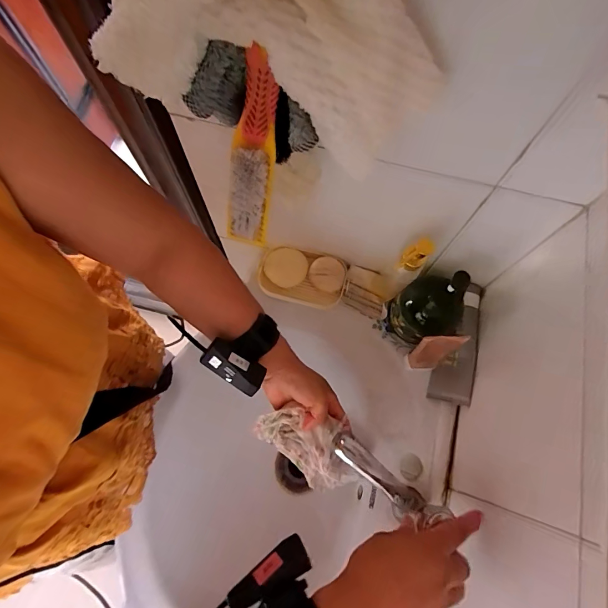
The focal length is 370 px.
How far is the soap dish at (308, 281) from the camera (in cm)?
57.6
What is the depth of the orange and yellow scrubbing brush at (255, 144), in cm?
27.4
